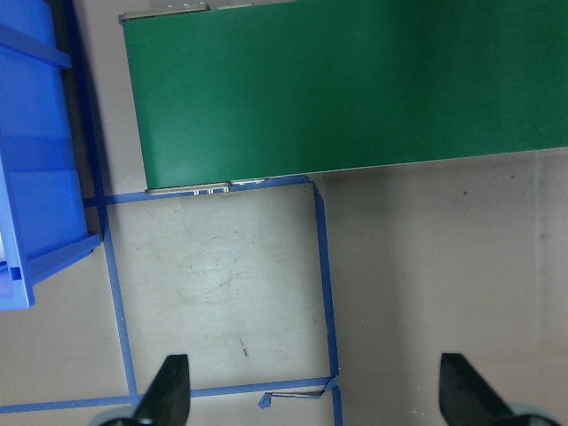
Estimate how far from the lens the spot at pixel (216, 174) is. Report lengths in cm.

Roughly 37.9 cm from the viewpoint.

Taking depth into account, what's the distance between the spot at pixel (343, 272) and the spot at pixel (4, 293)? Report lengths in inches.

Roughly 12.6 in.

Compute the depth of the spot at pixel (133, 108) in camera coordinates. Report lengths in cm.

Close to 43.8 cm.

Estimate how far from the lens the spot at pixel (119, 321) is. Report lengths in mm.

475 mm, roughly.

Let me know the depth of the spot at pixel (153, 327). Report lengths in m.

0.476 m or so.

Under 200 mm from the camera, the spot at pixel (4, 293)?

no

